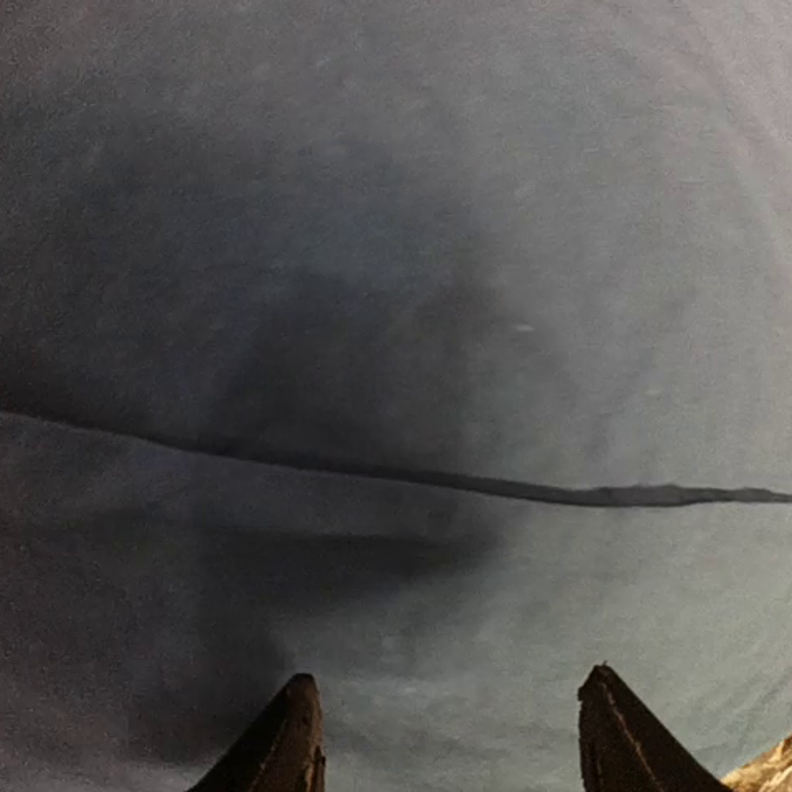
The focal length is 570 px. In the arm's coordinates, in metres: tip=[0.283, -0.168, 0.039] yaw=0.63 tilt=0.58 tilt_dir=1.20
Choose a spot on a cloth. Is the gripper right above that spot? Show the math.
Cloth: pixel (429, 355)
Going straight down, the gripper lands at: (398, 641)
Error right in the image ≈ 0.009 m
Error up in the image ≈ 0.060 m
Image right, in the arm's axes = (cos(yaw), sin(yaw)) = (cos(0.63), sin(0.63)) = (0.808, 0.589)
Image up, in the arm's axes = (-sin(yaw), cos(yaw)) = (-0.589, 0.808)
Move = error right × image right + error up × image up = 0.009 × (0.808, 0.589) + 0.060 × (-0.589, 0.808) = (-0.028, 0.054) m
New position = tip + move = (0.283, -0.168) + (-0.028, 0.054) = (0.255, -0.114) m
Length of the move = √((-0.028)² + 0.054²) = 0.061 m
Lined up (within 0.02 m)? 0.061 ≥ 0.02, so no
